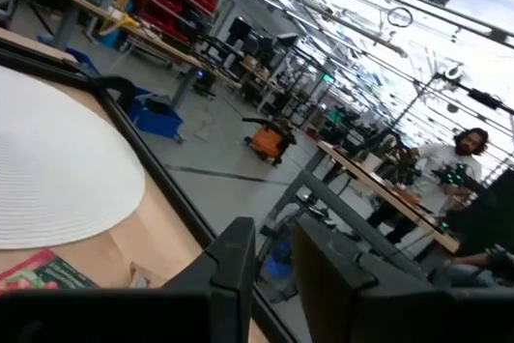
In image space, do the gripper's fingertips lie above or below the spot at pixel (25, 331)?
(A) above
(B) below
(A)
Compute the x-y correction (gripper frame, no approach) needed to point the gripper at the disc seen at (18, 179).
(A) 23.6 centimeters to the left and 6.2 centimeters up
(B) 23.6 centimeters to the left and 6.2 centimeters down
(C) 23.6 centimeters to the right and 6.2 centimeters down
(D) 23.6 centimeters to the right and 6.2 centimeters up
(B)
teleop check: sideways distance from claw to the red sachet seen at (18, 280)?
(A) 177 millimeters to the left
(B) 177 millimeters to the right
(A)
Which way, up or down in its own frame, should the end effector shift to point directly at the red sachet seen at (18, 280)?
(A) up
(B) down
(B)
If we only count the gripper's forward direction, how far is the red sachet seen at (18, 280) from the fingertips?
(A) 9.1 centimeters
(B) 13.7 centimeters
(A)
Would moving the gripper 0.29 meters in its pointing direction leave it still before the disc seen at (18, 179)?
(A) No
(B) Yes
(A)
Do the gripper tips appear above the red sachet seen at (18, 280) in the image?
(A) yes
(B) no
(A)
